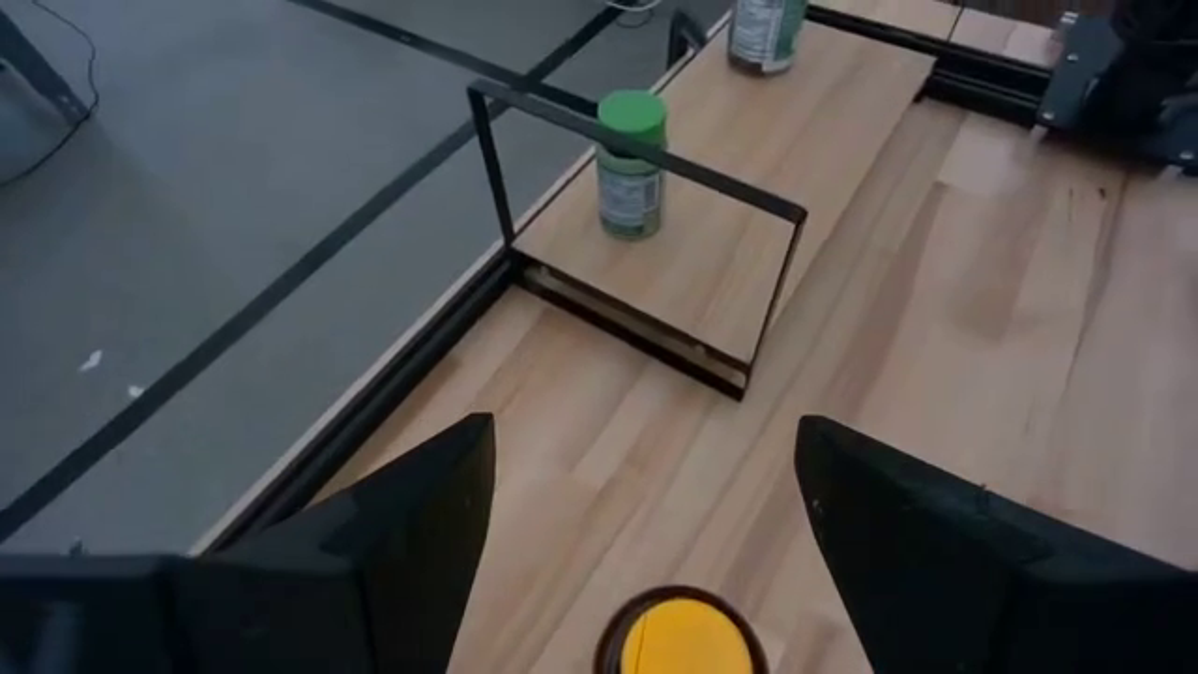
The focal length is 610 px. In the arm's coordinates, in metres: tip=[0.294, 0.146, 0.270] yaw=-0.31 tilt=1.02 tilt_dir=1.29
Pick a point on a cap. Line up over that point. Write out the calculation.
Cap: at (684, 633)
Going straight down, the gripper lands at: (649, 635)
Gap right in the picture ~ 0.014 m
Gap up in the picture ~ 0.000 m
Picture right, in the arm's axes = (cos(yaw), sin(yaw)) = (cos(-0.31), sin(-0.31)) = (0.952, -0.305)
Picture up, in the arm's axes = (-sin(yaw), cos(yaw)) = (0.305, 0.952)
Move = gap right * picture right + gap up * picture up = 0.014 * (0.952, -0.305) + 0.000 * (0.305, 0.952) = (0.013, -0.004) m
New position = tip + move = (0.294, 0.146) + (0.013, -0.004) = (0.307, 0.142) m
Length of the move = sqrt(0.013**2 + (-0.004)**2) = 0.014 m
Lined up to begin with (within 0.02 m)? 0.014 < 0.02, so yes
